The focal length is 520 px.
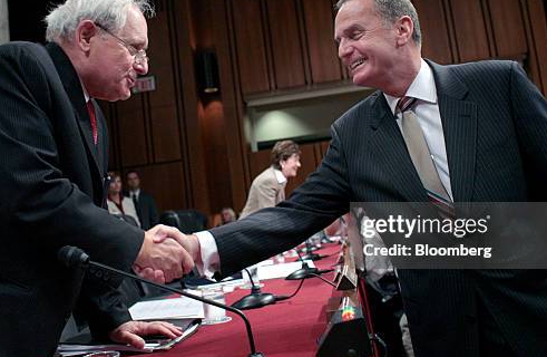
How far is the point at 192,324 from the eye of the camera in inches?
59.0

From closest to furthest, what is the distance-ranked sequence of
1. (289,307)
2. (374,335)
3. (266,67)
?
(374,335) → (289,307) → (266,67)

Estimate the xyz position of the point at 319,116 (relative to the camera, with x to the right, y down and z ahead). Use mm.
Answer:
(738, -1000, 8368)

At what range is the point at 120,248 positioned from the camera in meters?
1.20

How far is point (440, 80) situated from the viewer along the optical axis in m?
1.40

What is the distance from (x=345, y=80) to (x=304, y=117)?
3.10ft

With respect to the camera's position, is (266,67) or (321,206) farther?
(266,67)

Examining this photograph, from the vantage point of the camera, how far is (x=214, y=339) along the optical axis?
133cm

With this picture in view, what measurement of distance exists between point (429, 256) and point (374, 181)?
24cm

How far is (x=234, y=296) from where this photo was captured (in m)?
2.06

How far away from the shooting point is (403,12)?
149cm

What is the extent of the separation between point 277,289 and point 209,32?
7.26m

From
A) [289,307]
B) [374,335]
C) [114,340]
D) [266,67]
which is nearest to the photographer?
[374,335]

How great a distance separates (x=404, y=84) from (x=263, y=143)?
703 centimetres

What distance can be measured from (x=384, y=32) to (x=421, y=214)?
54cm

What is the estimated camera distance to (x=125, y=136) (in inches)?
326

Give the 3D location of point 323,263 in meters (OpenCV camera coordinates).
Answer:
(0.27, 0.46, 2.81)

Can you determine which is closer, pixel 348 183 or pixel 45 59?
pixel 45 59

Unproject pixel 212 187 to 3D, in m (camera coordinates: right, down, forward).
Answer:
(-0.98, 0.15, 8.38)

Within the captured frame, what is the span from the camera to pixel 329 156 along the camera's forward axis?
1622mm

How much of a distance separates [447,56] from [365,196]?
6.79m

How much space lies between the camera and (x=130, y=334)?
136 cm
